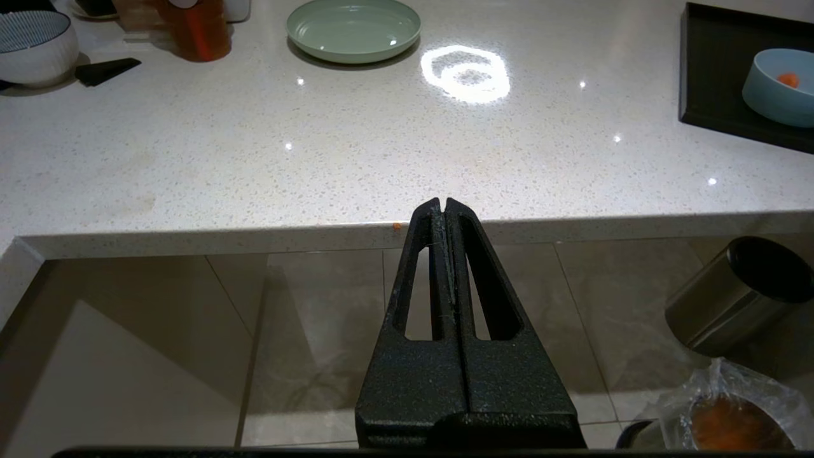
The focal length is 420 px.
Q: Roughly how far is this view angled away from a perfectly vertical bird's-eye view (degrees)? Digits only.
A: 40
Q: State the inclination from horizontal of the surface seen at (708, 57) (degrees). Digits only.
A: 0
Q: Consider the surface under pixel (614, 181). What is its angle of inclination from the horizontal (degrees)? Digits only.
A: 0
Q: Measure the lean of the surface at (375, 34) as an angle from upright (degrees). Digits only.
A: 86
